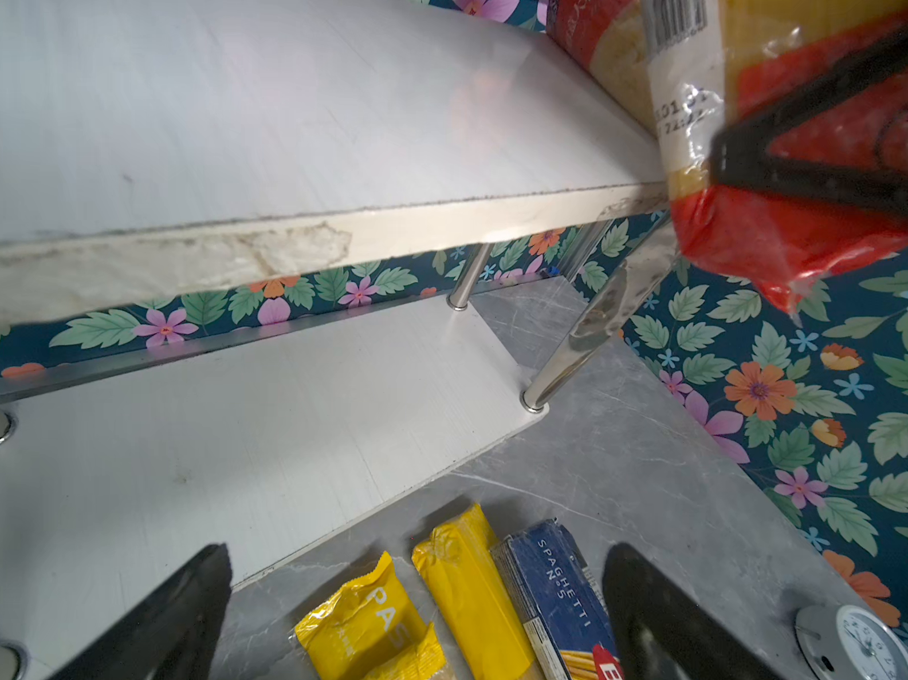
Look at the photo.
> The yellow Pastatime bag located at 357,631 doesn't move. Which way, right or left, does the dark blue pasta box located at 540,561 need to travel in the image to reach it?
Left
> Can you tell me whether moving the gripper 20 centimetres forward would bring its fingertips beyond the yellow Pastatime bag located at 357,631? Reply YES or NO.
YES
